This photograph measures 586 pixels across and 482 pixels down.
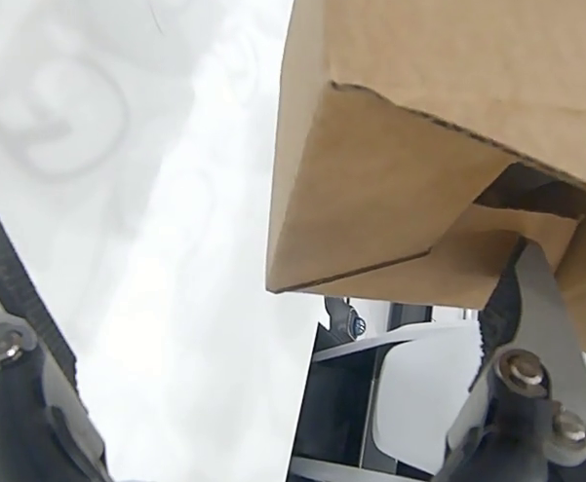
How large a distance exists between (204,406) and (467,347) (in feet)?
1.146

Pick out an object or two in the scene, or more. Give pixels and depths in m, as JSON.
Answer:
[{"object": "carton", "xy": [505, 38], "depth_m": 0.067}]

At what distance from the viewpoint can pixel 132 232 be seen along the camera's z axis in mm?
282

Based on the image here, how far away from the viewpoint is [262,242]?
0.403 m

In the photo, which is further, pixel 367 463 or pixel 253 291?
pixel 367 463

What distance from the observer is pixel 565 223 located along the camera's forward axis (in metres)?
0.114

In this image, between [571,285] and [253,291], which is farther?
[253,291]

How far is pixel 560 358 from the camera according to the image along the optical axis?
92 mm

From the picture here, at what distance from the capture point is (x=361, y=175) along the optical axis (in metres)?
0.078

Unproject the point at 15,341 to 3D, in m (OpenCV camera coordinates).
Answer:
(-0.049, 0.018, 0.080)

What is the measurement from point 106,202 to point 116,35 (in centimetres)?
10.5

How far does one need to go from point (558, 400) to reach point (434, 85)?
6.2cm

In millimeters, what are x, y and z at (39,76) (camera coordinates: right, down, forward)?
(-134, -87, 234)

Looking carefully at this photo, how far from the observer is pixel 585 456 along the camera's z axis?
7.9cm

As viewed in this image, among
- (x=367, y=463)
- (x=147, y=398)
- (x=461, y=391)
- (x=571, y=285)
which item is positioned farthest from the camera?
(x=367, y=463)

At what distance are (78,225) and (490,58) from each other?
237mm

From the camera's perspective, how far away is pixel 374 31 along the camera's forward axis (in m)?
0.064

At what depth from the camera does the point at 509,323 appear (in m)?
0.099
